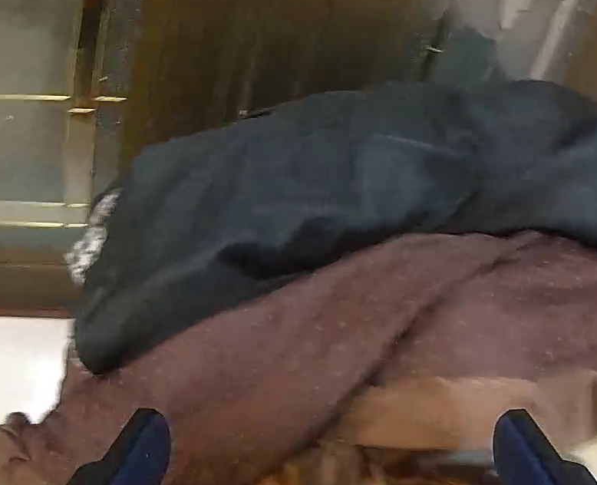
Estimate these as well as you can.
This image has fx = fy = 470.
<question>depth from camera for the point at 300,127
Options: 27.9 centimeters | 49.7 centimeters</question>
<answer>27.9 centimeters</answer>
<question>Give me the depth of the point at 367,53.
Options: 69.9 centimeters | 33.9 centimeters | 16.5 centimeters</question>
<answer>69.9 centimeters</answer>
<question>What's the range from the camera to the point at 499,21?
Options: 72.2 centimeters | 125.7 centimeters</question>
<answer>72.2 centimeters</answer>
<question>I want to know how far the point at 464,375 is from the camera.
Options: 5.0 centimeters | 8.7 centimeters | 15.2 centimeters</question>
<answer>15.2 centimeters</answer>
